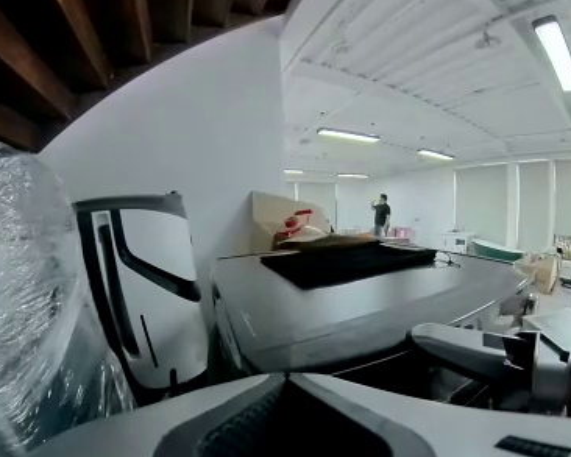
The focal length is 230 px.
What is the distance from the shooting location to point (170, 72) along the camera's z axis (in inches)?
50.35

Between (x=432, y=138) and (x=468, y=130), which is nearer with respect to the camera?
(x=468, y=130)

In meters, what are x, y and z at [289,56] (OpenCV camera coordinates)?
(0.031, -1.546, 1.917)

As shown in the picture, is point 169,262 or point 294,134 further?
point 294,134

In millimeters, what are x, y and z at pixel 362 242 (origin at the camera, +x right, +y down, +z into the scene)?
(222, 38, 659)

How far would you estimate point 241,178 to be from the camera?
5.133ft

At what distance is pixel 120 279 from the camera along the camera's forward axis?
0.774 meters

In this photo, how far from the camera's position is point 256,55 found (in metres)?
1.536

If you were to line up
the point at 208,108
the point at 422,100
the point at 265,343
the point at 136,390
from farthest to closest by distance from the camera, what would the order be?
1. the point at 422,100
2. the point at 208,108
3. the point at 136,390
4. the point at 265,343

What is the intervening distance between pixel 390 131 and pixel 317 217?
3.545 meters

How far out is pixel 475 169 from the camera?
17.094 ft

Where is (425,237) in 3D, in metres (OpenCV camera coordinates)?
(3.667, 0.173, 5.668)

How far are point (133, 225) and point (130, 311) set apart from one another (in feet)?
1.090

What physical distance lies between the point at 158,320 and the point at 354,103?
140.21 inches

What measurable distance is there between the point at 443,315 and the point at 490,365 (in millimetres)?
94

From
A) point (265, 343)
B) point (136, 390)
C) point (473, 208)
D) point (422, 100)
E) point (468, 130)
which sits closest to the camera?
point (265, 343)

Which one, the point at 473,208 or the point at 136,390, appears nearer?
the point at 136,390

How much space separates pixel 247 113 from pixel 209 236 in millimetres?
872

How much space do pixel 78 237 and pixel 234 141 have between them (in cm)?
126.5

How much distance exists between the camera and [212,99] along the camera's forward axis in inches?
56.32

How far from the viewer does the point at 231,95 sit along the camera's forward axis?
148.7 centimetres

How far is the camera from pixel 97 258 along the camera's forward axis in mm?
740

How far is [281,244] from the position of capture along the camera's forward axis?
86.8 cm
